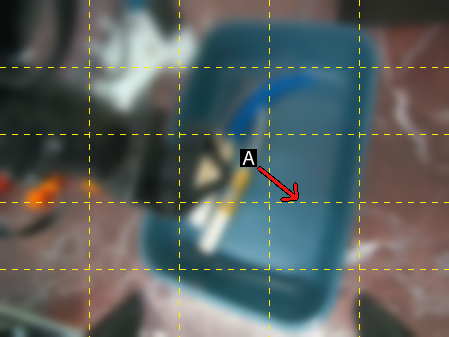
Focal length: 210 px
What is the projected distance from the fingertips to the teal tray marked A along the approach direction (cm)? 20.8 cm
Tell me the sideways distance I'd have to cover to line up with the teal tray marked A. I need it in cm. 7.1 cm to the right
